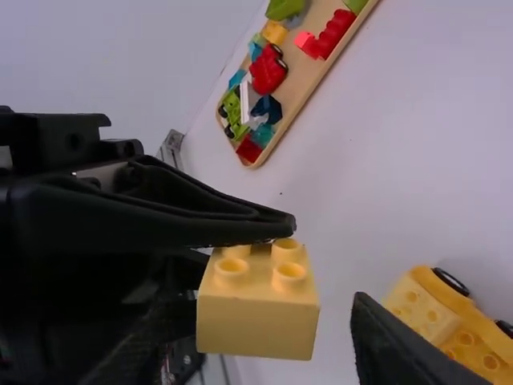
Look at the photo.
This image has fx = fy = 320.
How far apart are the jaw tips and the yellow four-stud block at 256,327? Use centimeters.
Distance is 1.1 centimeters.
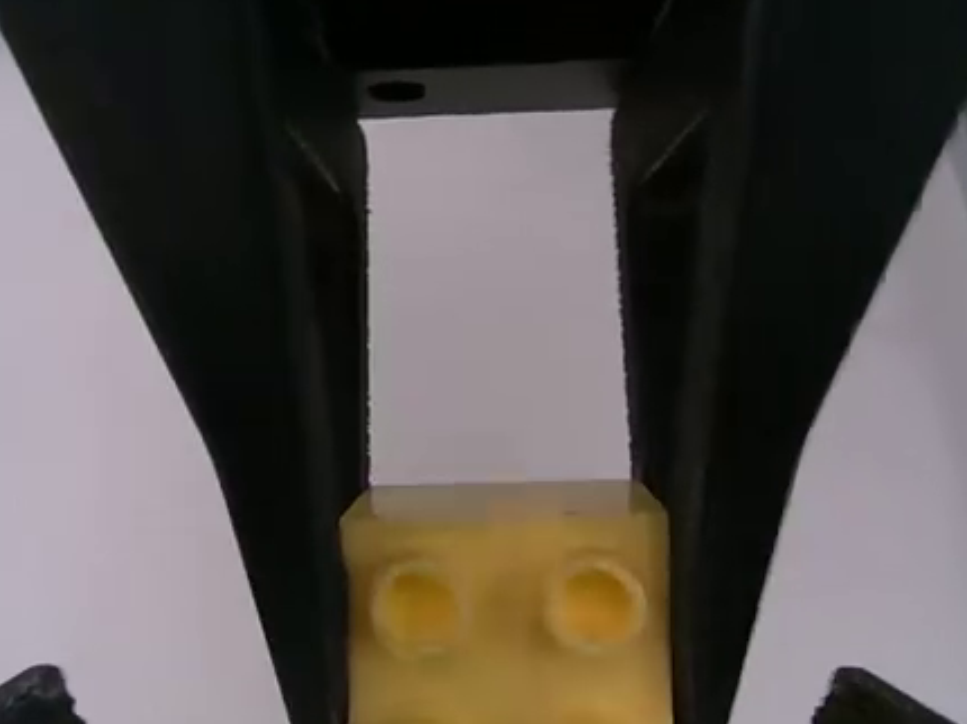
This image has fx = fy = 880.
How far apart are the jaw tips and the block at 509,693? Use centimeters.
Distance is 1.5 centimeters.
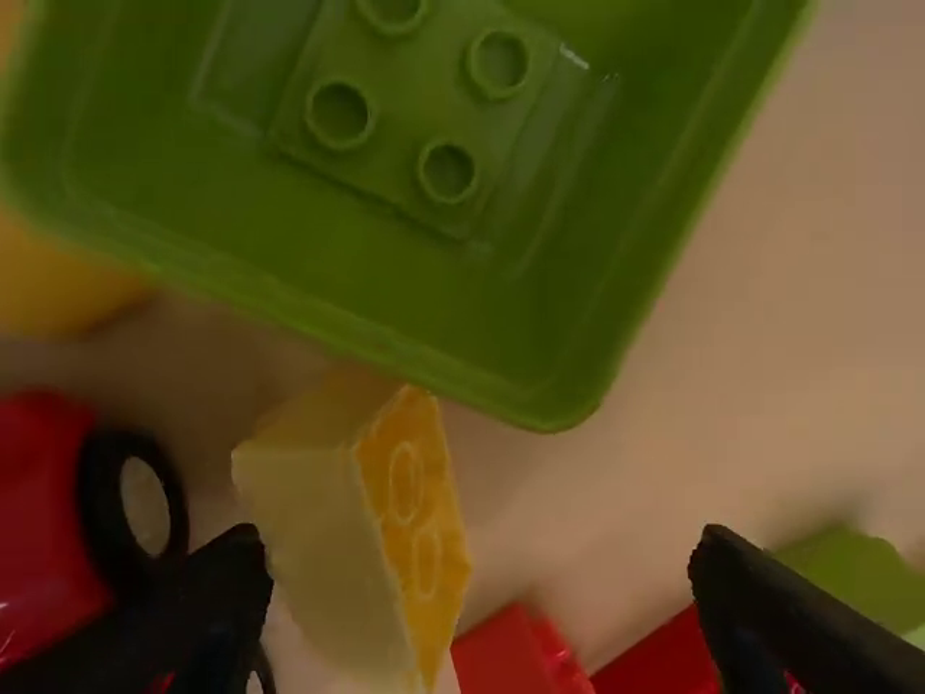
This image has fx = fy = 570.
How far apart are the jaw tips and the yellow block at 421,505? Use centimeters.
Distance is 1.6 centimeters.
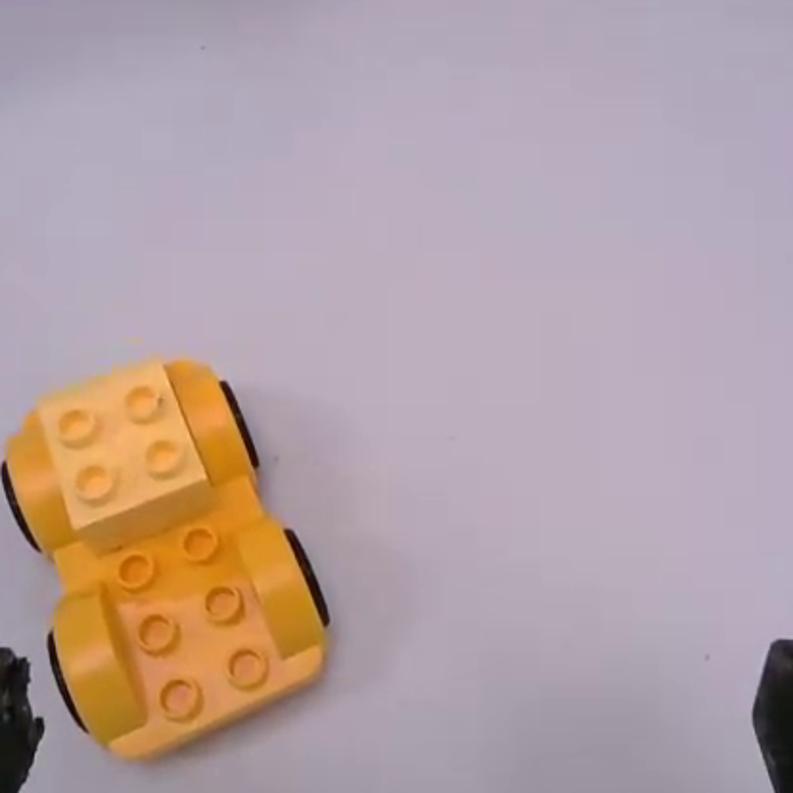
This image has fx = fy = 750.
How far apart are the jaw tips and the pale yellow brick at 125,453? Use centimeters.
Distance is 10.5 centimeters.
